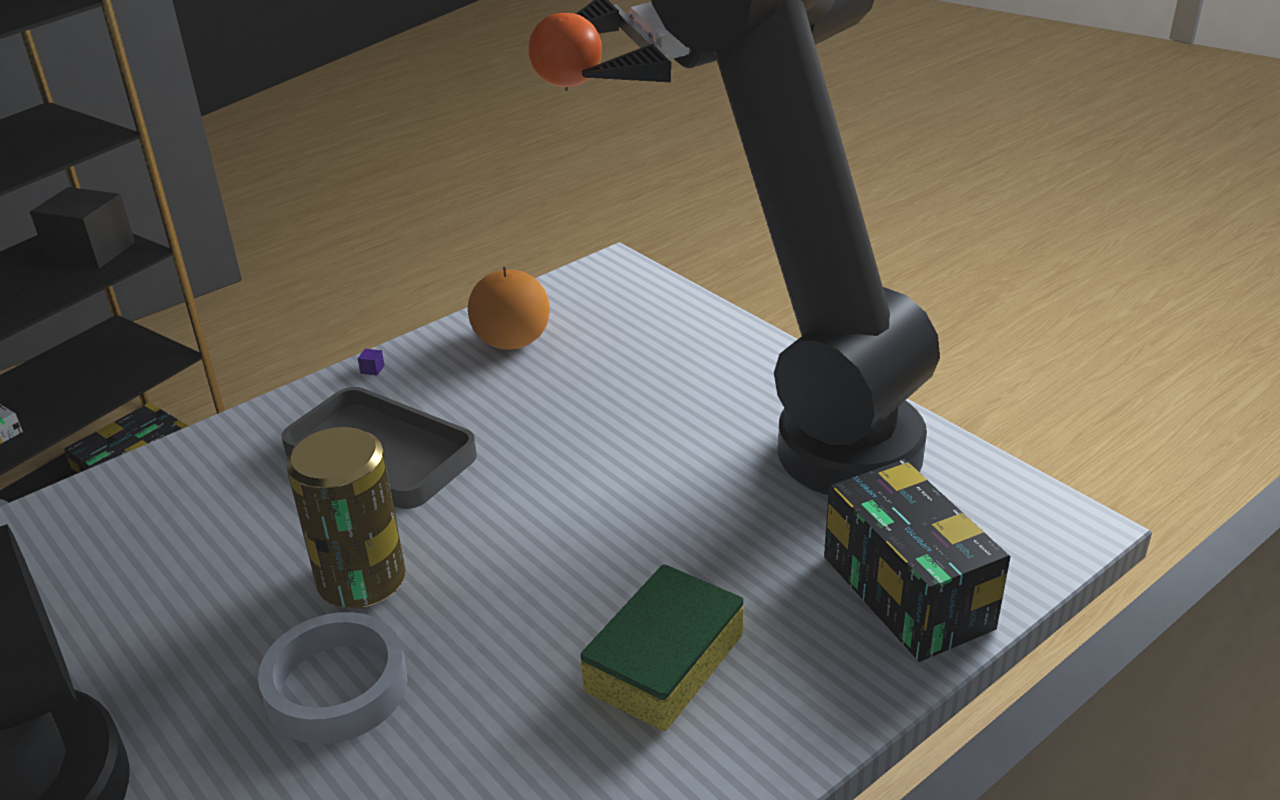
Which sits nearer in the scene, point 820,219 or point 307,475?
point 307,475

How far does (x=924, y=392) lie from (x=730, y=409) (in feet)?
4.365

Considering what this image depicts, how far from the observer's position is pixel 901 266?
2.733m

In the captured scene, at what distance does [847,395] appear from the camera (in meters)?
0.935

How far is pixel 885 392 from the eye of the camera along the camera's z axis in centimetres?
93.3

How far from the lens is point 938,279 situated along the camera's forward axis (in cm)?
268.2

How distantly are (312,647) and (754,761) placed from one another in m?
0.317

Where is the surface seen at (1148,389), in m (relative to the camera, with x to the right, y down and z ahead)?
(0.953, -0.020, 2.327)

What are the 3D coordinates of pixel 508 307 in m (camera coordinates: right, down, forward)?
(-0.120, -0.085, 1.136)

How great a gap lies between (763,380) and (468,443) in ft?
0.909

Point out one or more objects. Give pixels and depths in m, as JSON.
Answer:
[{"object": "cube", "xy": [371, 362], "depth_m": 1.146}, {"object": "can", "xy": [347, 516], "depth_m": 0.852}]

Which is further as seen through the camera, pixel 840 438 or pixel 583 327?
pixel 583 327

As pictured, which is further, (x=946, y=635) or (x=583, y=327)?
(x=583, y=327)

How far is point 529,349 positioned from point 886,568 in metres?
0.460

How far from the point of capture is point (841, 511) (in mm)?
888

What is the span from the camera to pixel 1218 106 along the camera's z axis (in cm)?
339.2

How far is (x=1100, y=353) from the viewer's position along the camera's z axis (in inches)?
95.68

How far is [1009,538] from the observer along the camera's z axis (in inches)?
37.22
